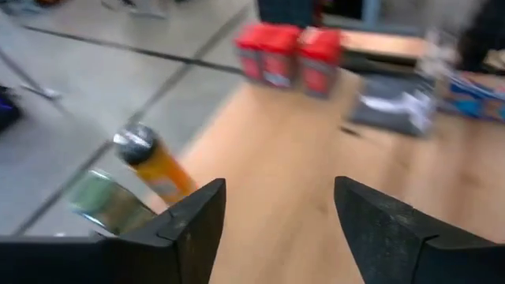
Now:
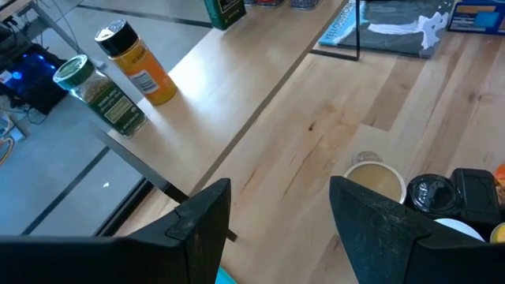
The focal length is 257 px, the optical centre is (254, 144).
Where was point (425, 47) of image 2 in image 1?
[415, 125]
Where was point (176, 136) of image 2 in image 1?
hidden
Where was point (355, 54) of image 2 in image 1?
[353, 128]
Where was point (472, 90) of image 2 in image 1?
[462, 172]
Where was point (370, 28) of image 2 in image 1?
[365, 102]
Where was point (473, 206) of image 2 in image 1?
out of view
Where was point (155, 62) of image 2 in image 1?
[175, 165]
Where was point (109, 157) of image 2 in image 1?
[63, 202]
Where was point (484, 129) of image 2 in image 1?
[484, 215]
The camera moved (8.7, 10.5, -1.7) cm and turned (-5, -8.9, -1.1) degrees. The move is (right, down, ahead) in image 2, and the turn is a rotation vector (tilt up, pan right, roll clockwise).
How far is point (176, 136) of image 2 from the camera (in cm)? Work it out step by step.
Match in image 1: hidden, so can't triangulate
Depth by eye ≈ 32.4 cm
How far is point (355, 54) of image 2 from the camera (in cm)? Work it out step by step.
Match in image 1: (353, 128)
Lens distortion: small
Corrected for the turn = (353, 128) rotated by (5, 8.9, 1.1) degrees = (404, 106)
Shift in y = 106 − 54 = 52 px
Pixels from centre = 106 − 144 = -38 px
Depth = (focal length × move down − pixels from centre × move ahead) ÷ shift = (257 × 10.5 − (-38) × (-1.7)) ÷ 52 = (2698.5 − 64.6) ÷ 52 = 2633.9 ÷ 52 = 50.7 cm
